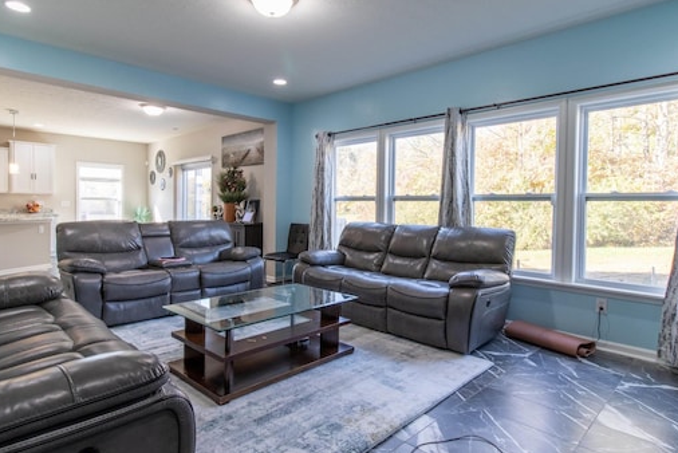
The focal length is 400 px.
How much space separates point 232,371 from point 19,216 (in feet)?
20.6

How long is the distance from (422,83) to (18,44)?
3.99 meters

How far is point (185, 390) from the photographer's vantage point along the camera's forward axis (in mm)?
2426

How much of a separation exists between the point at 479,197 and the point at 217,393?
3.06 m

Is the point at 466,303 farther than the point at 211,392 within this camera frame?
Yes

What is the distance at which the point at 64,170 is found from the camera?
8.20 metres

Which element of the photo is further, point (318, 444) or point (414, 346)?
point (414, 346)

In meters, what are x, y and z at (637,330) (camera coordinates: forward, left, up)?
(3.14, -2.30, -0.80)

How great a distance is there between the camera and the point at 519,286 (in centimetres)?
378

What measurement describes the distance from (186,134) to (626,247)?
757 centimetres

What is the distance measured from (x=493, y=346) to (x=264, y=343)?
195cm

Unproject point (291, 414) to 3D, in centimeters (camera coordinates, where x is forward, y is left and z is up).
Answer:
(220, 26, -103)

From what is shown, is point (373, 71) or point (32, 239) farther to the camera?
point (32, 239)

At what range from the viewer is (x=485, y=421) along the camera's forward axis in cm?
220

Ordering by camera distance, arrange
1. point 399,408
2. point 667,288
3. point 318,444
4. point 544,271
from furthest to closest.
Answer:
point 544,271 > point 667,288 > point 399,408 > point 318,444

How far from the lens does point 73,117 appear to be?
659 cm

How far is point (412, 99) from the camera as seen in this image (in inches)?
179

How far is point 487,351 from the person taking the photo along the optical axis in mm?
3222

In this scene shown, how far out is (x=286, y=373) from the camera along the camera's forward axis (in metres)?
2.63

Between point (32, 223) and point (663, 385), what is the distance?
8.56 meters

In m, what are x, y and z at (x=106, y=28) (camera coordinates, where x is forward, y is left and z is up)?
(3.38, 2.02, 1.72)

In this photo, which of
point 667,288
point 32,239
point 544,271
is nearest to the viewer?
point 667,288

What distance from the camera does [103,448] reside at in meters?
1.09
